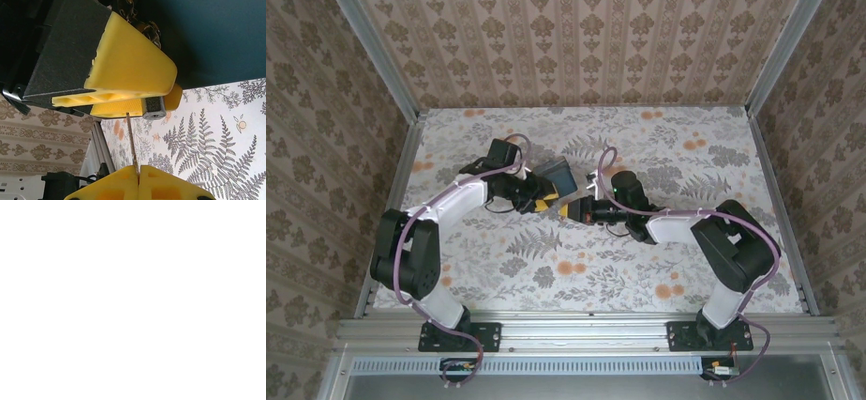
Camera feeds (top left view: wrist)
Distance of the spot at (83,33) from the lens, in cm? Approx. 8.8 cm
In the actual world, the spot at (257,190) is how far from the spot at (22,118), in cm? Approx. 66.1 cm
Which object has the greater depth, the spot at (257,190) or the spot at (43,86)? The spot at (257,190)
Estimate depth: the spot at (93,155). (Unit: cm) Approx. 63.0 cm
